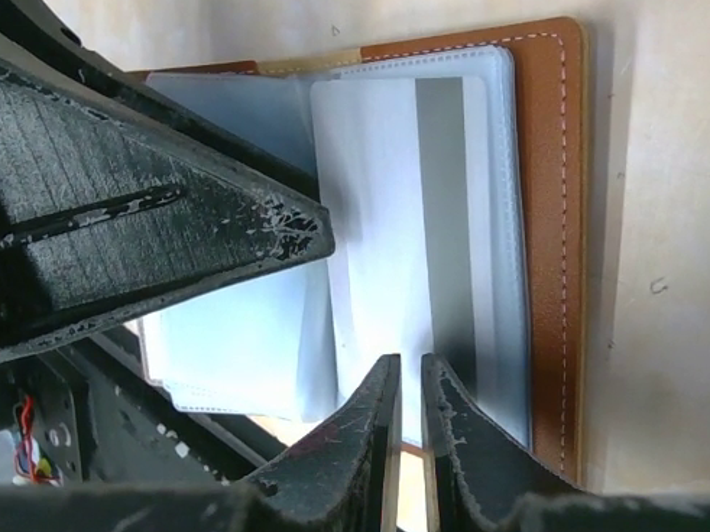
Q: Is the card at 381,219 nearer to the camera than pixel 673,365, or the other way round?
A: pixel 673,365
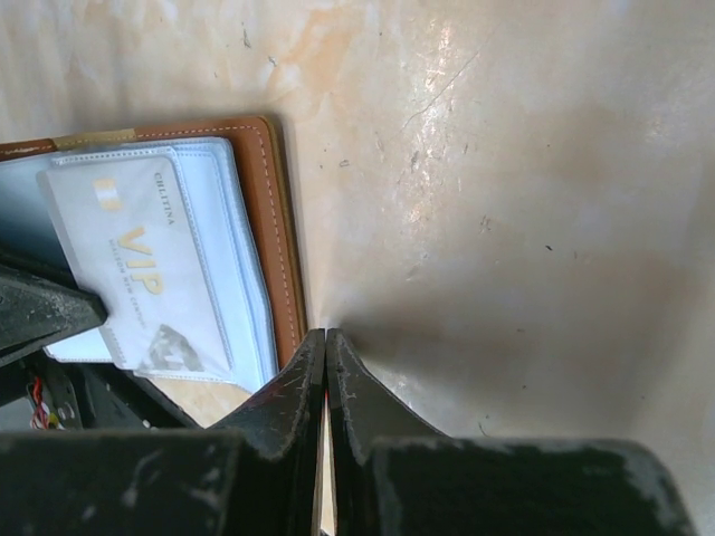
Q: Is pixel 294,255 nearer to the camera than the thin silvery rectangular credit card at 141,268, or the other way round?
A: pixel 294,255
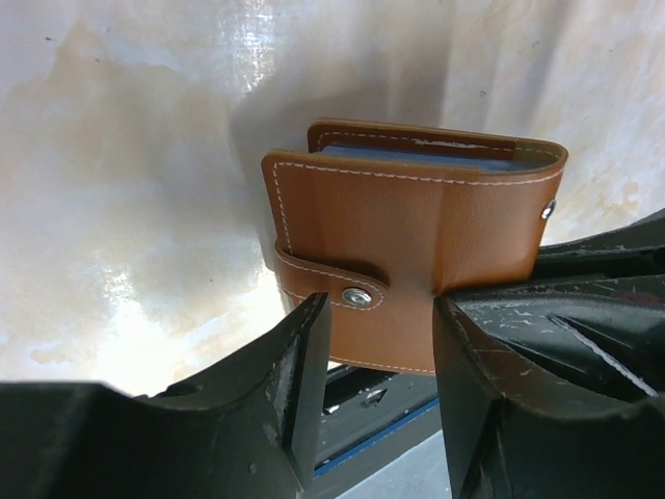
Q: Is pixel 248,468 nearer to the camera than the card holder at 408,224, or the other way round?
A: pixel 248,468
